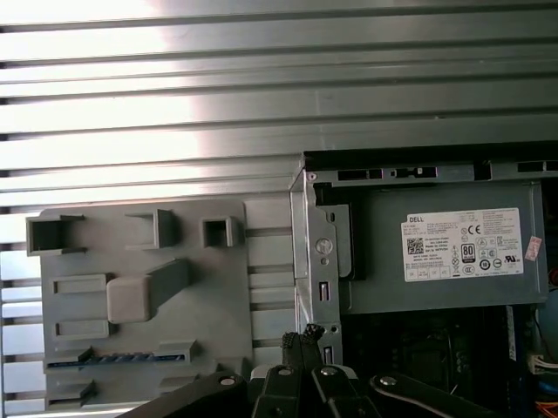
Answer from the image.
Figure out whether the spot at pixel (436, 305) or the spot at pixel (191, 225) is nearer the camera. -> spot at pixel (436, 305)
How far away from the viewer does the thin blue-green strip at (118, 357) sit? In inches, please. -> 13.9
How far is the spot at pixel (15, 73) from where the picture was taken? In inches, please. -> 14.9
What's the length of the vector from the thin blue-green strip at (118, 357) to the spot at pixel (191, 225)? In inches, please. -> 6.1
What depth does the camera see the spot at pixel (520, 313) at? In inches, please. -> 13.5
